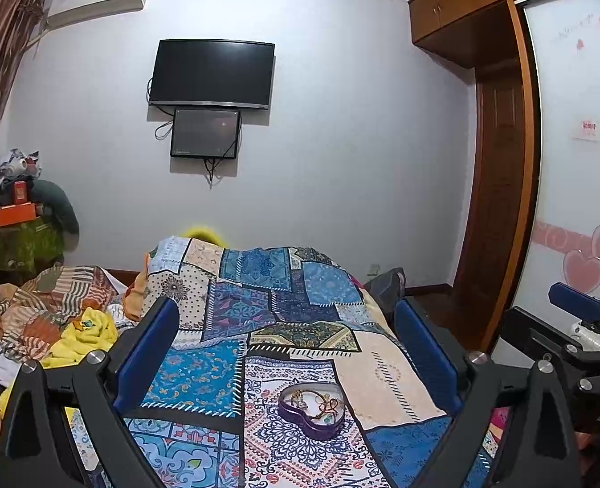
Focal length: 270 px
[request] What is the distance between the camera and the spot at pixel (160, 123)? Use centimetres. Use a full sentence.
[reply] From the lens, the spot at pixel (160, 123) is about 138.6 cm away.
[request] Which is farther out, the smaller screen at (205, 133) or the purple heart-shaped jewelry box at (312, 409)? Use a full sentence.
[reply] Between the smaller screen at (205, 133) and the purple heart-shaped jewelry box at (312, 409), the one lying at greater depth is the smaller screen.
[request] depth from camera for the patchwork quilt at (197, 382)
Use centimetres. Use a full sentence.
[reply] Along the camera's viewing axis, the patchwork quilt at (197, 382) is 40.4 cm out.
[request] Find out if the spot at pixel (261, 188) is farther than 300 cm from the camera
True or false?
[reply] false
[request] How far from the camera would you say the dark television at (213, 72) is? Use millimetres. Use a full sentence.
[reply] Looking through the camera, the dark television at (213, 72) is about 1310 mm away.
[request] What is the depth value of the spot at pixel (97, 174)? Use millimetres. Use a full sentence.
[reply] Measured from the camera, the spot at pixel (97, 174) is 1356 mm away.
